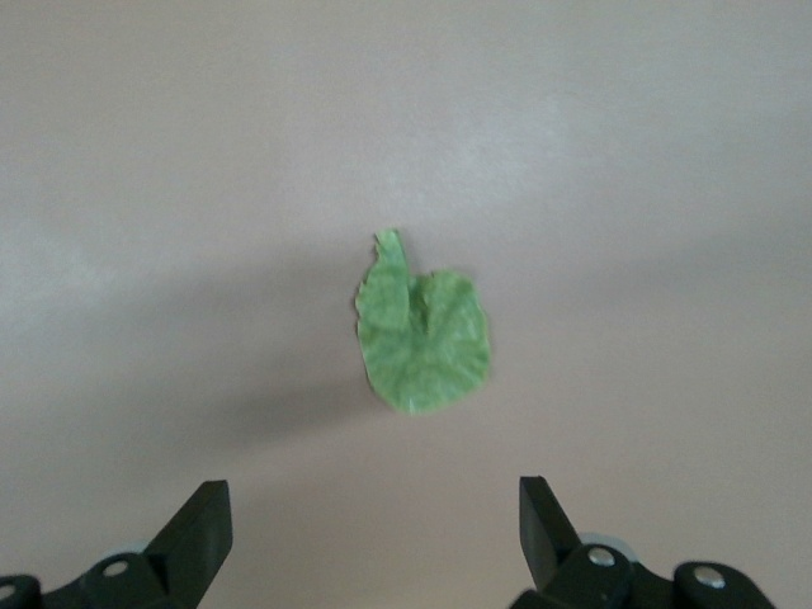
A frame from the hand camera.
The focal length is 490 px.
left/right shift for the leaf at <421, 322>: right by 2.4 centimetres
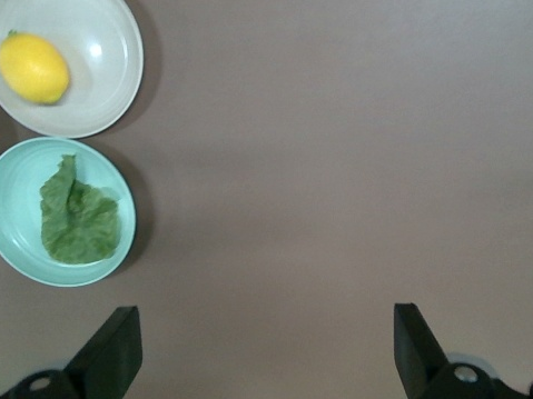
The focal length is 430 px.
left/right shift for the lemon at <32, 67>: left by 28.0 centimetres
